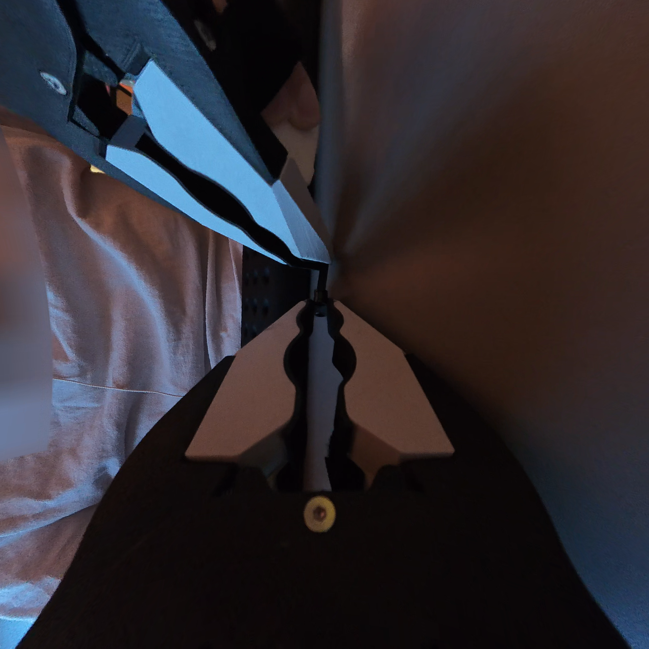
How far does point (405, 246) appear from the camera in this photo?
4.38 inches

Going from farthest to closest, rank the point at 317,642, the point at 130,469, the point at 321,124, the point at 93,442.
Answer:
the point at 93,442 → the point at 321,124 → the point at 130,469 → the point at 317,642

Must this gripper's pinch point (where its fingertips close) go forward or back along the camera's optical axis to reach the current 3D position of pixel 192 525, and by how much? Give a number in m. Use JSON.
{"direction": "back", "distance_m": 0.104}

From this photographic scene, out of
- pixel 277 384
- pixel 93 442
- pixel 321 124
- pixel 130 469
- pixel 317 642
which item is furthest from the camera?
pixel 93 442

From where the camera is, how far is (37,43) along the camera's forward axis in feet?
0.213

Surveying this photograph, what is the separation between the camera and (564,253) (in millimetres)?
68

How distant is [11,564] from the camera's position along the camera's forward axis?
0.735ft

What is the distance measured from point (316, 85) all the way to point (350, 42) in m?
0.035

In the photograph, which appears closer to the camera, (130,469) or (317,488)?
(130,469)

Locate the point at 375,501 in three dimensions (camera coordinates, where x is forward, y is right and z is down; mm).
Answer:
(52, 10, 34)

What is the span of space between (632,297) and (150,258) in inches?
11.92

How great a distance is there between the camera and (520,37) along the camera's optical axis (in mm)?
76

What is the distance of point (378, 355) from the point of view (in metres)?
0.095

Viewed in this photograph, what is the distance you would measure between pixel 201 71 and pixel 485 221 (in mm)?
86

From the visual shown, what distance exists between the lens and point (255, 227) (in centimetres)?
12.6

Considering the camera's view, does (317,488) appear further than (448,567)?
Yes

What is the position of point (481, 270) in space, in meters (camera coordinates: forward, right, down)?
(0.085, 0.049, -0.017)

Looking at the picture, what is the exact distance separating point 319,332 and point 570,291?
0.121 metres

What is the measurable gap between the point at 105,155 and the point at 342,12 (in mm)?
147

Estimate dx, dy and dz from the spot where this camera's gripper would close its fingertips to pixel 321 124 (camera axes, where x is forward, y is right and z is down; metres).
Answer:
(0.014, 0.000, -0.109)

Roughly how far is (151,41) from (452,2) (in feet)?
0.328

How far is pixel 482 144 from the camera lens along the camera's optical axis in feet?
0.278

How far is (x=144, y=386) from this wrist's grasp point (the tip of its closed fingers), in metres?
0.206

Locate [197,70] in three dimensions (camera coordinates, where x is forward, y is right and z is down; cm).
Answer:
(6.4, -3.0, -6.0)

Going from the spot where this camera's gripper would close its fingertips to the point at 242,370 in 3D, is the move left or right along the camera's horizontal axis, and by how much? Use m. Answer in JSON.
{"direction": "left", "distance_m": 0.025}

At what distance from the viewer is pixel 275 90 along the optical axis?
89mm

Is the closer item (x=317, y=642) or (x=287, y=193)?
(x=317, y=642)
